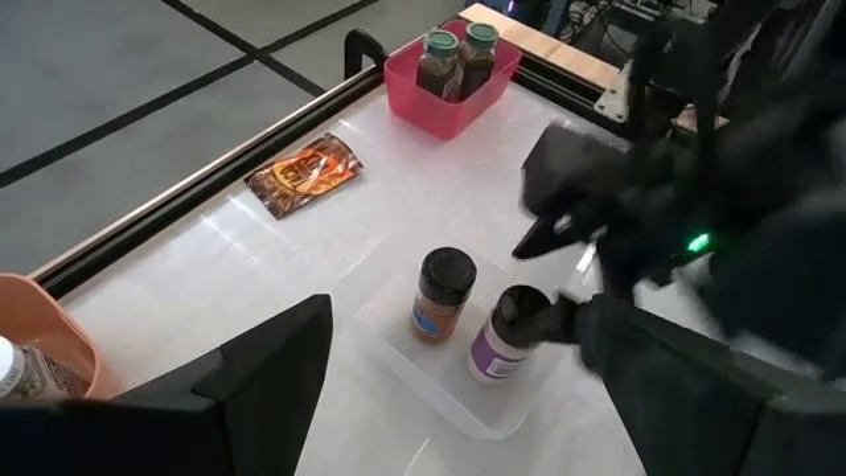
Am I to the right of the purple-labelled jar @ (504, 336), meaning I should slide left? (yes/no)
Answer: no
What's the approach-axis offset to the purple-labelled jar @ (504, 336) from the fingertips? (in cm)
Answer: about 18.5 cm
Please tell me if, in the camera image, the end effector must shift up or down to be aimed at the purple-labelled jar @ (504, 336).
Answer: down
